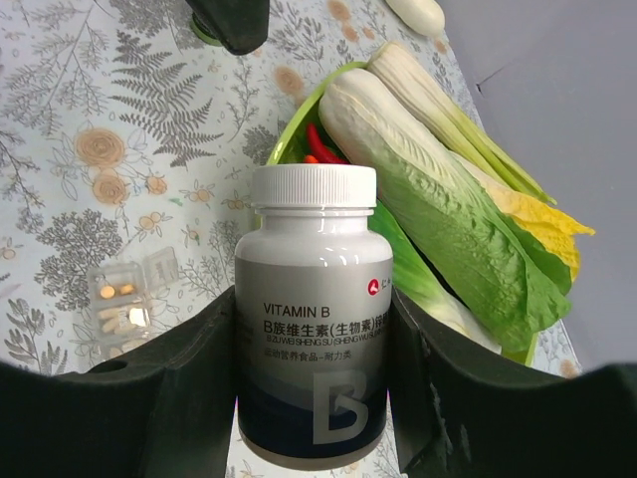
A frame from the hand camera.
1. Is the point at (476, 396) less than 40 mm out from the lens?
no
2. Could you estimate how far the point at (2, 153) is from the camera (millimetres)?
about 312 mm
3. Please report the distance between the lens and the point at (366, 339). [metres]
about 0.110 m
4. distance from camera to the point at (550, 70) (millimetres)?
about 589 mm
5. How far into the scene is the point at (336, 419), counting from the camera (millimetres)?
about 108 mm
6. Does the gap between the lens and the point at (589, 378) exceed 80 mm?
no
